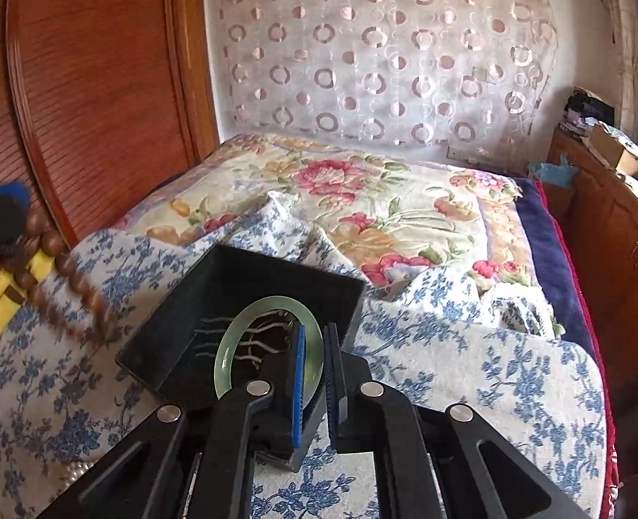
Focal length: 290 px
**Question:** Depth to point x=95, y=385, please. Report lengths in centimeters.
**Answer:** around 18.0 cm

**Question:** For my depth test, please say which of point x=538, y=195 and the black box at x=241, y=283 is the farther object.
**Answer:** point x=538, y=195

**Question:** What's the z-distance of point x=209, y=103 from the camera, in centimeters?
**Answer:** around 188.1 cm

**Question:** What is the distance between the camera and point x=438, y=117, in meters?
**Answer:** around 1.604 m

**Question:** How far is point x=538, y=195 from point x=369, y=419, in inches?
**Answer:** around 50.8 in

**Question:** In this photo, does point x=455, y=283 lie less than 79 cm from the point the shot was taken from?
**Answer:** yes

